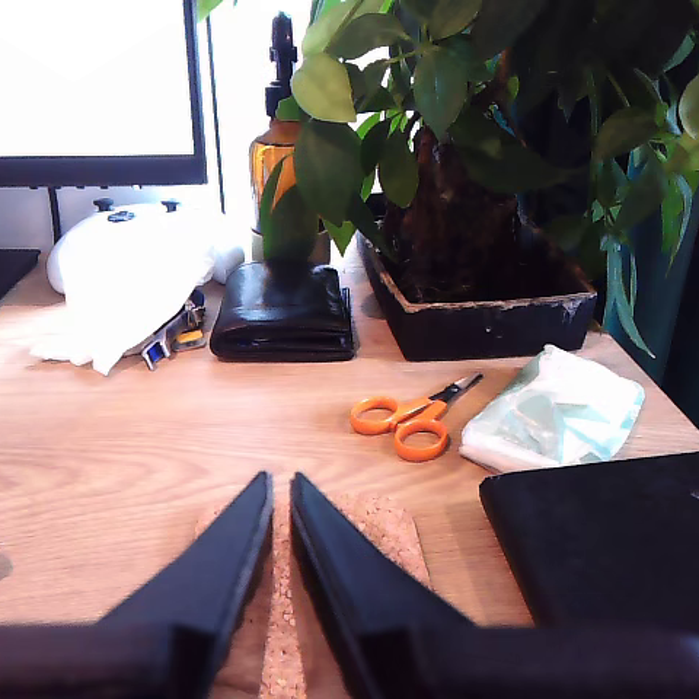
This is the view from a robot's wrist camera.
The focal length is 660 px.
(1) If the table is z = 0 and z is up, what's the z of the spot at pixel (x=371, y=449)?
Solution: Its height is 0.0 cm.
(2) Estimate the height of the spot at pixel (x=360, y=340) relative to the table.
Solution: Its height is 0.0 cm.
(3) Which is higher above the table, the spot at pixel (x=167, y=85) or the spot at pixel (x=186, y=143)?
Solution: The spot at pixel (x=167, y=85) is higher.
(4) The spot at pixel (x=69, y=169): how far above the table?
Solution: Its height is 12.0 cm.
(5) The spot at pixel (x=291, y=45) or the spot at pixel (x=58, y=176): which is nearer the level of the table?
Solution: It's the spot at pixel (x=58, y=176).
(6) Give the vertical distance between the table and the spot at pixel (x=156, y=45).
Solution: Its height is 18.8 cm.
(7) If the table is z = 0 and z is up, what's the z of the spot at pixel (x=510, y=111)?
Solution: It's 14.4 cm up.
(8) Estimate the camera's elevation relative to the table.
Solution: It's 22.8 cm up.
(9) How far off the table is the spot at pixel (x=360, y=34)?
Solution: Its height is 19.0 cm.
